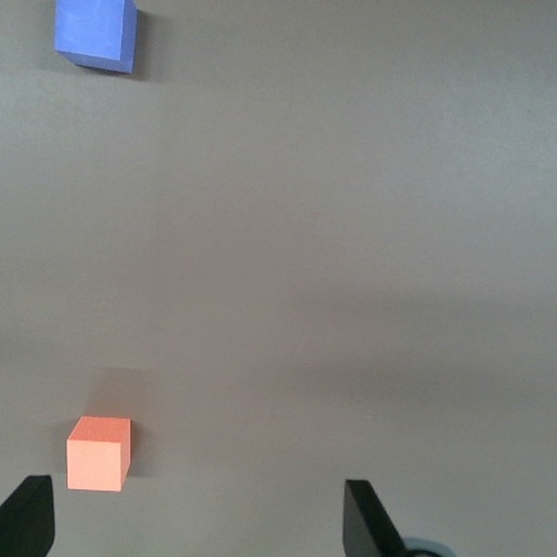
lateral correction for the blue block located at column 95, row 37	Left.
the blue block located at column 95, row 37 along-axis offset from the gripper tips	12 inches.
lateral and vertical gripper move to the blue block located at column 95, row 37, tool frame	4 inches left / 11 inches up.
